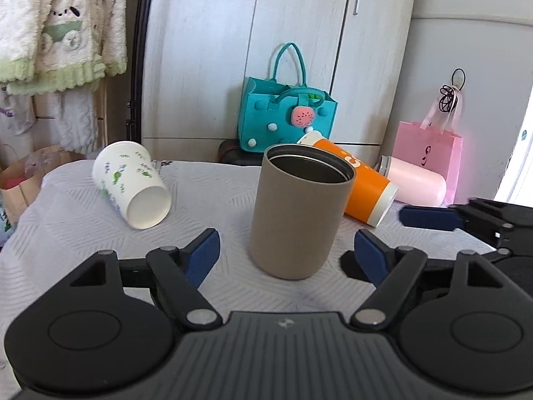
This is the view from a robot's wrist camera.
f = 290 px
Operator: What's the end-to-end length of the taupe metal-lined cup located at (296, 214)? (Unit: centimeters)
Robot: 11.9 centimeters.
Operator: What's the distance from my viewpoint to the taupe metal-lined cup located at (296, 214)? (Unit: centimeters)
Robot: 20.9 centimeters.
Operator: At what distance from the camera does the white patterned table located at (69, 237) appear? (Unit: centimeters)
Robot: 21.8 centimeters.
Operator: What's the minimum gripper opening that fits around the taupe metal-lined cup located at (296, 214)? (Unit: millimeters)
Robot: 70 millimeters.
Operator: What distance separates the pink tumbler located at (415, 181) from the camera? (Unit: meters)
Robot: 0.400 meters.
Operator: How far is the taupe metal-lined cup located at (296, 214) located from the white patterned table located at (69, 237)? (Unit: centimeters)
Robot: 22.3 centimeters.
